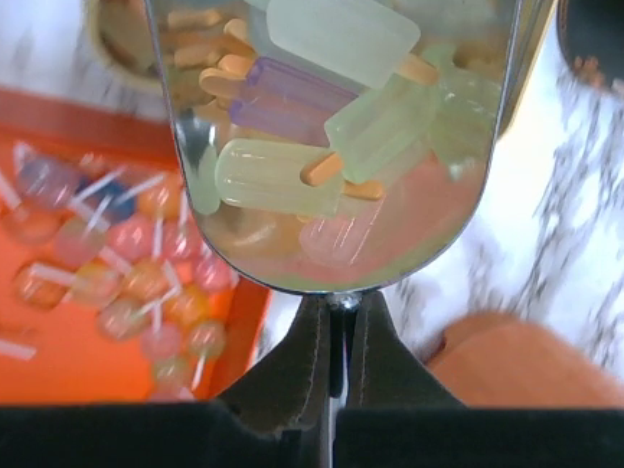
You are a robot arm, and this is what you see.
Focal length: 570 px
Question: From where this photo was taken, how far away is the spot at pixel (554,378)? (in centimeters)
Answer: 30.3cm.

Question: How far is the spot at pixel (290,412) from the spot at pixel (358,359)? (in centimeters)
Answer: 2.4cm.

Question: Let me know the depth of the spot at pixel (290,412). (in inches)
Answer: 2.9in.

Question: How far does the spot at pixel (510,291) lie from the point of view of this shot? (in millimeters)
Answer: 382mm.

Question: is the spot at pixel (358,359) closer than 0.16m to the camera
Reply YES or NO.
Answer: YES.

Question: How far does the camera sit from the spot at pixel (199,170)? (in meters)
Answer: 0.109m.

